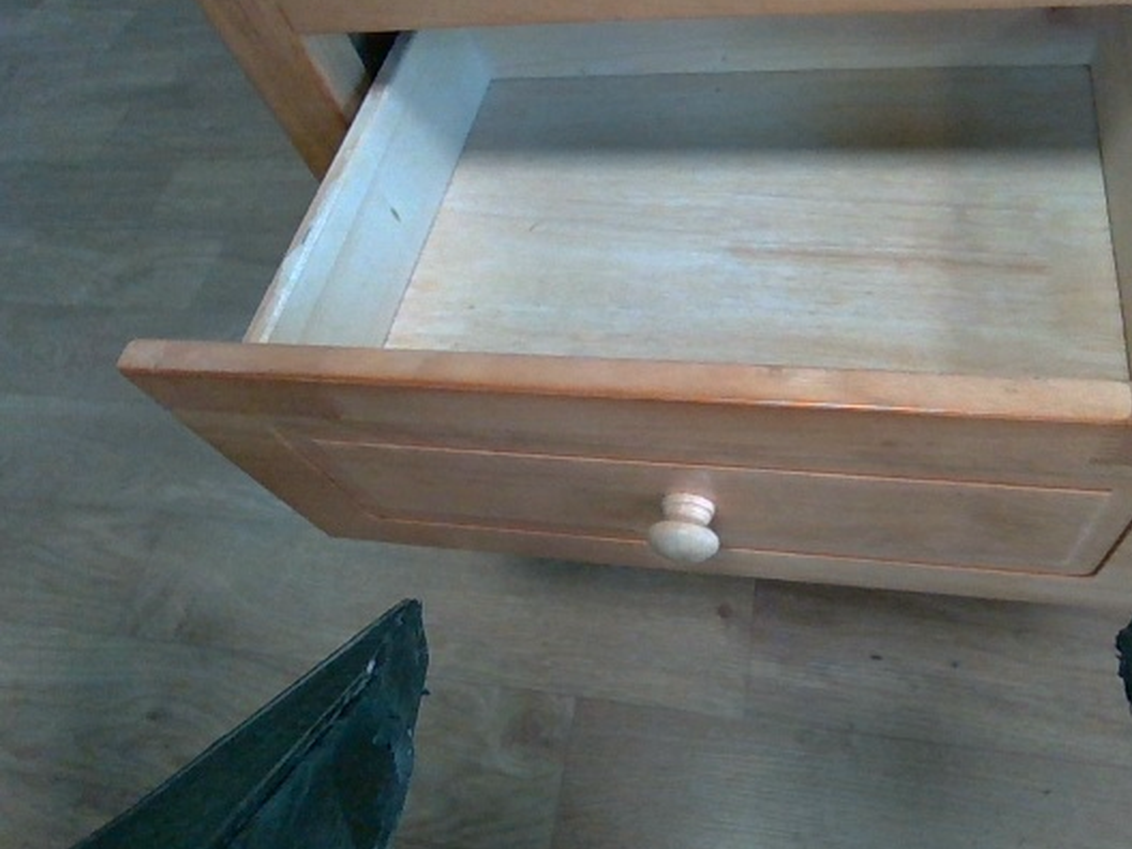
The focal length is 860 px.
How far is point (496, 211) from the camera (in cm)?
43.0
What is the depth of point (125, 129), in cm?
103.4
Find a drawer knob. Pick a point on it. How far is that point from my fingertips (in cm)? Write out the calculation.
Where the fingertips would meet: pixel (754, 622), depth ≈ 10.0 cm
Drawer knob: pixel (682, 539), depth ≈ 29.1 cm
Forward = object depth - fingertip depth = 29.1 - 10.0 = 19.1 cm
Right of the fingertips ≈ -0.9 cm
Down from the fingertips ≈ 1.4 cm
Straight-line distance = √(forward² + right² + down²) = √(19.1² + (-0.9)² + 1.4²) = 19.2 cm
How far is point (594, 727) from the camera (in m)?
0.595
